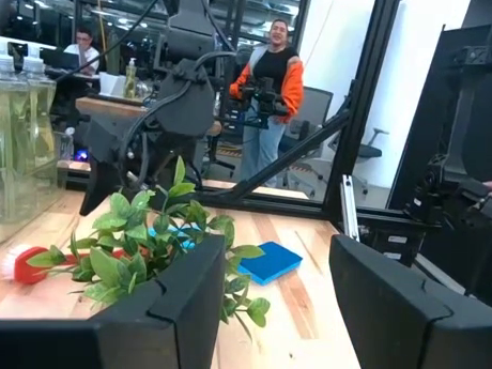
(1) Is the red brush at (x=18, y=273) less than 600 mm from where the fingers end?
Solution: Yes
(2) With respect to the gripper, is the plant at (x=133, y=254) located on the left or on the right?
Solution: Left
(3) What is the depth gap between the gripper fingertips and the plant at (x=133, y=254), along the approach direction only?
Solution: 11.3 cm
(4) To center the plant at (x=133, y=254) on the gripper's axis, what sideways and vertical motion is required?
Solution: 9.0 cm left, 6.6 cm down
